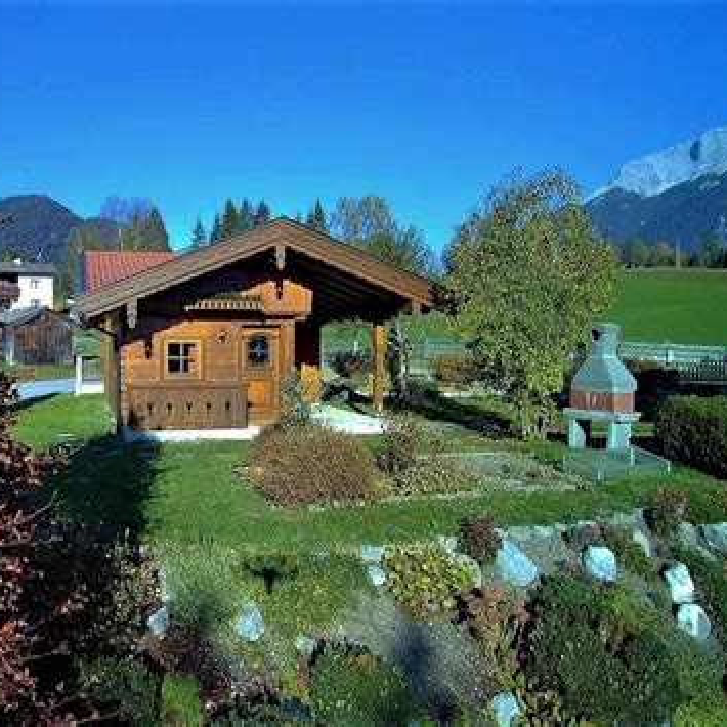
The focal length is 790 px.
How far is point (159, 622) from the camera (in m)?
7.195
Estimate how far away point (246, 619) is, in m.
7.352
